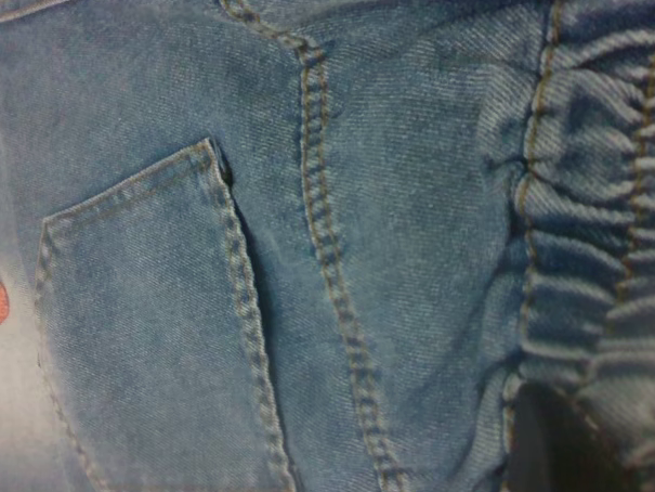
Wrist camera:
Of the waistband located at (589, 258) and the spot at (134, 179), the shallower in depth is the waistband located at (589, 258).
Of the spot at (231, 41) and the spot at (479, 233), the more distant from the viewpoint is the spot at (231, 41).
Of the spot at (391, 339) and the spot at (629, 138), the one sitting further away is the spot at (391, 339).
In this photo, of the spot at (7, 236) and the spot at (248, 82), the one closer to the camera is the spot at (248, 82).
